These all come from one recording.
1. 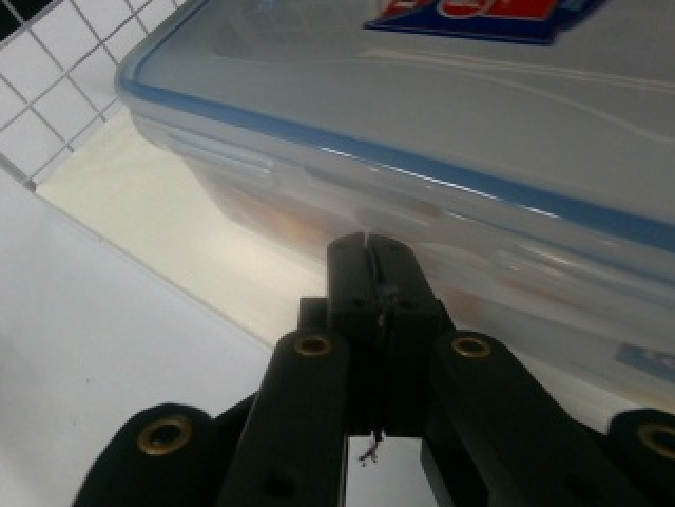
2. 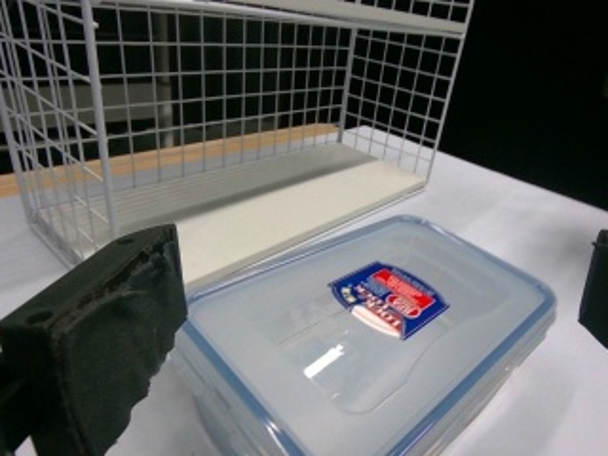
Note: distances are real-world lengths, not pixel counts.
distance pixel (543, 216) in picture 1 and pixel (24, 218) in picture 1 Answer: I get 26.1 cm.
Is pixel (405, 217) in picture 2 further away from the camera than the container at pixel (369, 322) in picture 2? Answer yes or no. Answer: Yes
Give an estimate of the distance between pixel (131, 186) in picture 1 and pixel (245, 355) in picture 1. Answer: That's roughly 10.6 cm.
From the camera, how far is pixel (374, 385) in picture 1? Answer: 8.1 cm, roughly.
